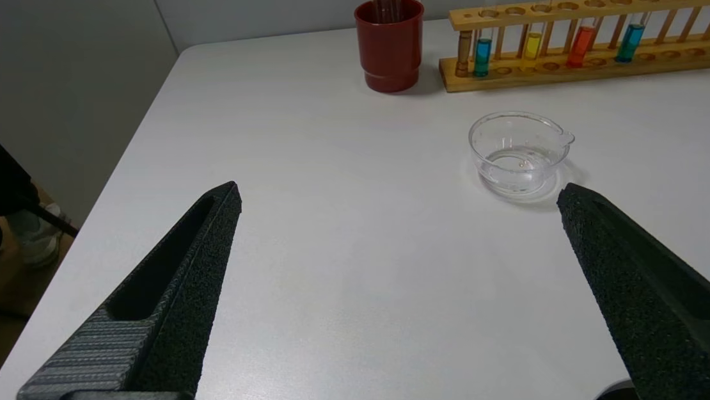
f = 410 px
The distance between the lens and the container at (492, 146) is 42.4 cm.
Of point (80, 24) and point (274, 237), the shallower in depth is point (274, 237).
distance from the container at (492, 146) to point (274, 237) is roughly 23.8 cm
From the lens, point (323, 223) is about 38.0 cm away.
